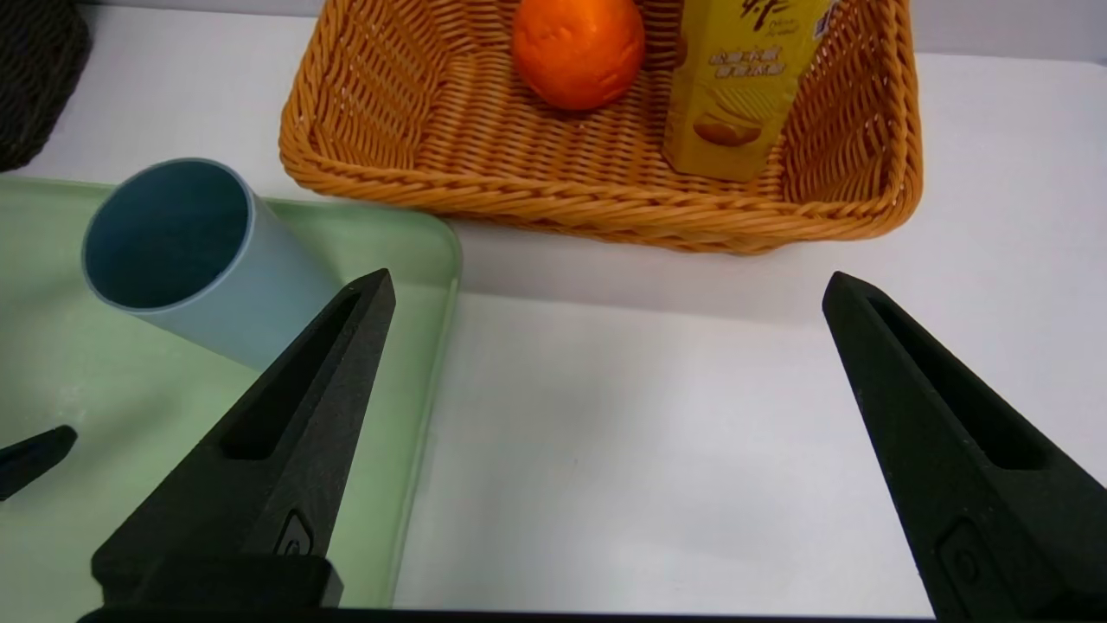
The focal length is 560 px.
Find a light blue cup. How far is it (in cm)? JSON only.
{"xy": [197, 265], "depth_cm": 27.7}
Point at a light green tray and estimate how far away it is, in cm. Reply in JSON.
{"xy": [101, 375], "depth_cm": 31.8}
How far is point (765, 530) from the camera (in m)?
0.272
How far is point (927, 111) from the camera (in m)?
0.362
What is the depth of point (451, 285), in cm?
32.3
